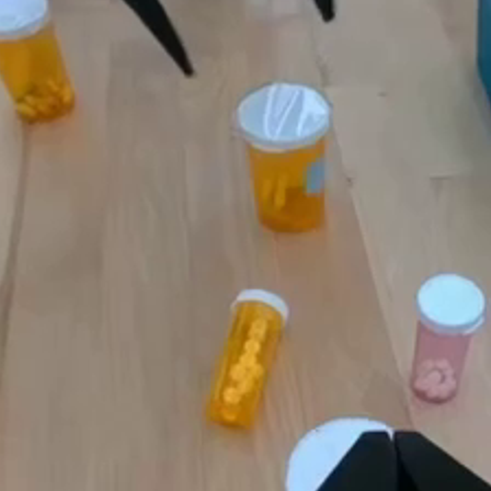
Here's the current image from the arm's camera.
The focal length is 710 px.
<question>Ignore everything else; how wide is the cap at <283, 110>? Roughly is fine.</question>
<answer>Around 5 centimetres</answer>
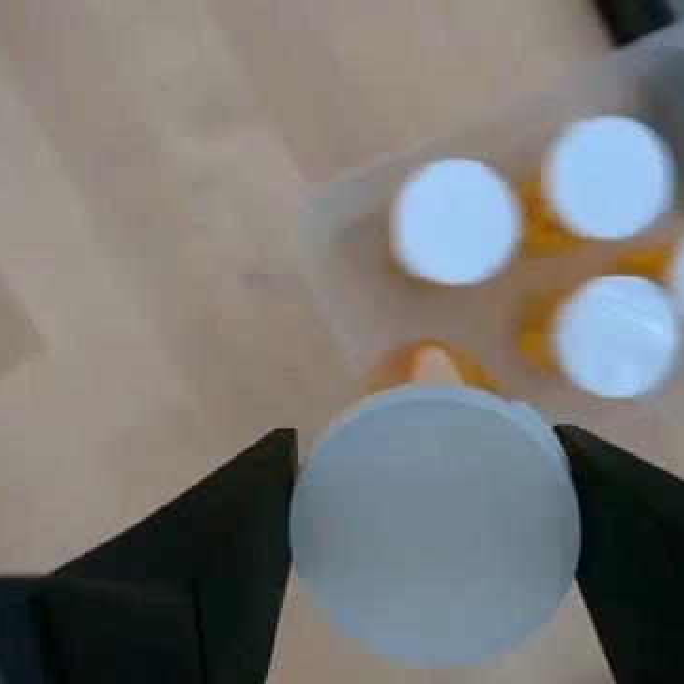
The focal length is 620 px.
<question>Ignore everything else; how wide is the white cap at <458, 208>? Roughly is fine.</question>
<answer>Around 5 centimetres</answer>
